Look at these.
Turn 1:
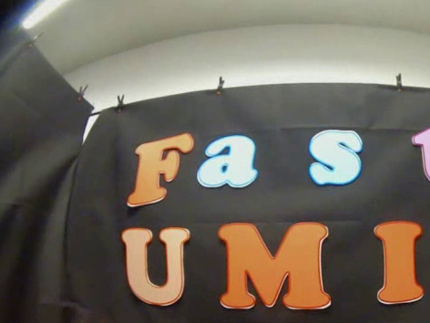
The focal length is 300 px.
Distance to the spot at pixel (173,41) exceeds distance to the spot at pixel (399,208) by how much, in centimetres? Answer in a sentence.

The gap is 116.1 cm.

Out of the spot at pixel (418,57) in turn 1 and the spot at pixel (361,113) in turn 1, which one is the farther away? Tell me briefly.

The spot at pixel (418,57) in turn 1, I'd say.

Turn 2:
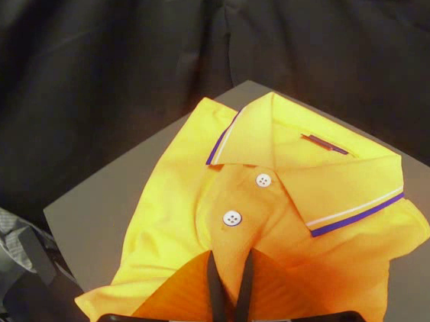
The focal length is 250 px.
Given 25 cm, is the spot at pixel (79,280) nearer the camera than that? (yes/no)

Yes

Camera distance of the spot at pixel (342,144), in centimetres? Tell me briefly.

Somewhere near 22.7 cm.

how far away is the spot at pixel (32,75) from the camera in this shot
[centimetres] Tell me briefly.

About 43.8 cm.

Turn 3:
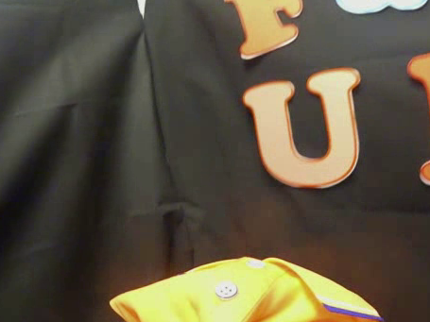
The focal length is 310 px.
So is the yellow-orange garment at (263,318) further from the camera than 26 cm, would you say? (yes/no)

No

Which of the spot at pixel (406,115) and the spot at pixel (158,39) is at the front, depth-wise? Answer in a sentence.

The nearer one is the spot at pixel (406,115).

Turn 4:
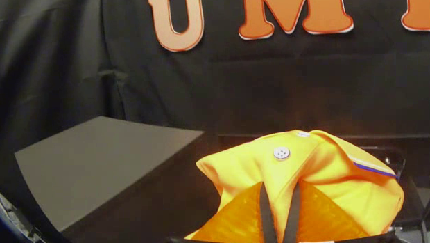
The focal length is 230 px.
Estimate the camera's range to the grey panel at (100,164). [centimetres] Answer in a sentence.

It's roughly 33.6 cm from the lens.

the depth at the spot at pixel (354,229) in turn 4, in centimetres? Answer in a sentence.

I'd say 7.6 cm.

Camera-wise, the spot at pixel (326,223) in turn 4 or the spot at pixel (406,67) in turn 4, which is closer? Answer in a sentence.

The spot at pixel (326,223) in turn 4 is in front.

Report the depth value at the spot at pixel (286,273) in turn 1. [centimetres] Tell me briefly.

85.1 cm.

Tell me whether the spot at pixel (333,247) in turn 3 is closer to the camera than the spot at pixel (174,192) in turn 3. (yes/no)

Yes

